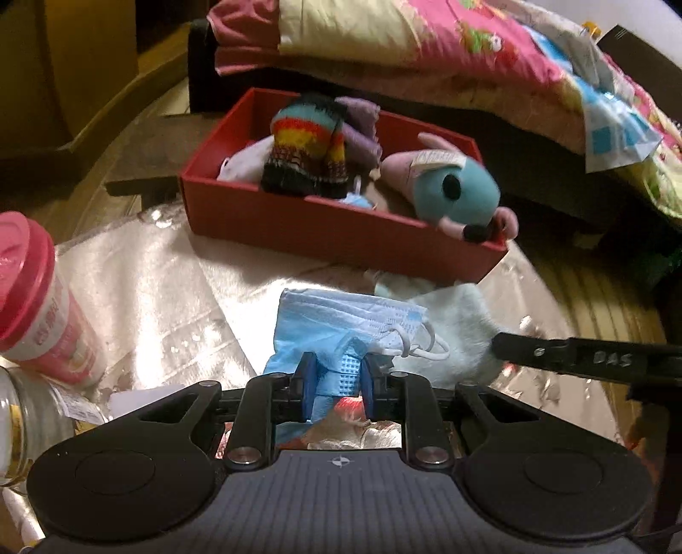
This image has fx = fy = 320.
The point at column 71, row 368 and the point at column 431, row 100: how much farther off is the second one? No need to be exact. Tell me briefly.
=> Approximately 26 cm.
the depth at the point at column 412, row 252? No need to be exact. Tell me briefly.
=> I'd estimate 26 cm.
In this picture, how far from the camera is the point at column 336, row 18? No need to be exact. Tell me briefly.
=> Estimated at 29 cm.
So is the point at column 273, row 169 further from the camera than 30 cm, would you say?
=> No.
